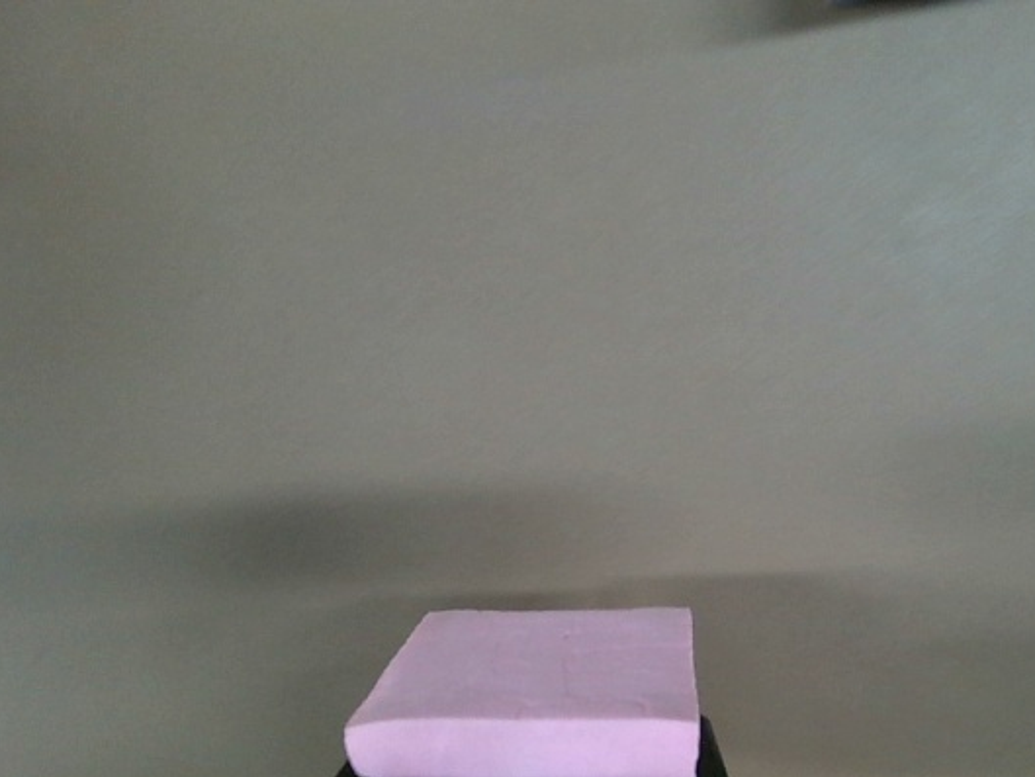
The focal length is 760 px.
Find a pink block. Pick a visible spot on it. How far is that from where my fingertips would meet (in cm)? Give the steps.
Where the fingertips would meet: pixel (542, 748), depth ≈ 16.4 cm
Pink block: pixel (523, 742), depth ≈ 12.9 cm
Forward = object depth - fingertip depth = 12.9 - 16.4 = -3.5 cm
Right of the fingertips ≈ -0.1 cm
Down from the fingertips ≈ -1.4 cm
Total distance = √(forward² + right² + down²) = √((-3.5)² + (-0.1)² + (-1.4)²) = 3.8 cm
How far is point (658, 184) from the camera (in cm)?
23.1
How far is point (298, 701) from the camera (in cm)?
27.0
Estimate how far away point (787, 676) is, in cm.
24.9
